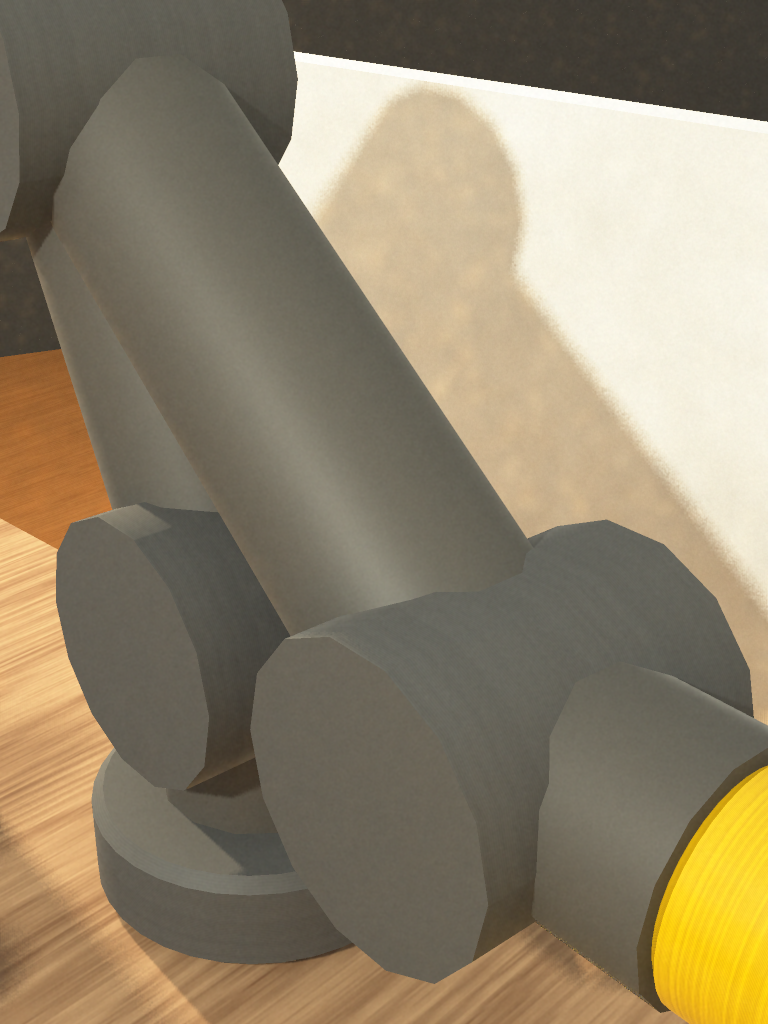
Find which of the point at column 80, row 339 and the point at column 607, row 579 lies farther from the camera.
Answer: point at column 80, row 339
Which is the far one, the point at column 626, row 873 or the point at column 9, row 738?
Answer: point at column 9, row 738
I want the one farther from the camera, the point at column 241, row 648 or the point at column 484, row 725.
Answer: point at column 241, row 648
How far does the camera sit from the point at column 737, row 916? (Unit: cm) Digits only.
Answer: 27.6
